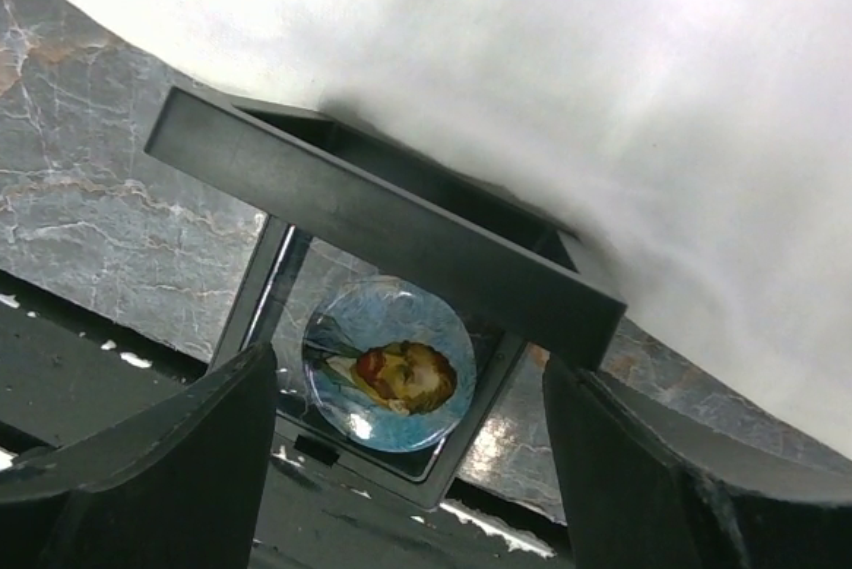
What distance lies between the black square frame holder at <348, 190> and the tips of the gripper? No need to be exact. 7 cm
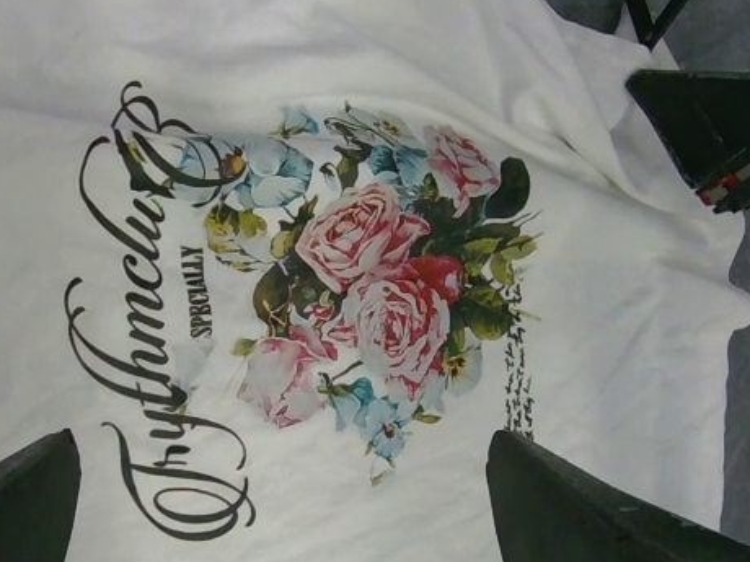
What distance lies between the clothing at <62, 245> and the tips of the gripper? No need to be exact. 18 cm
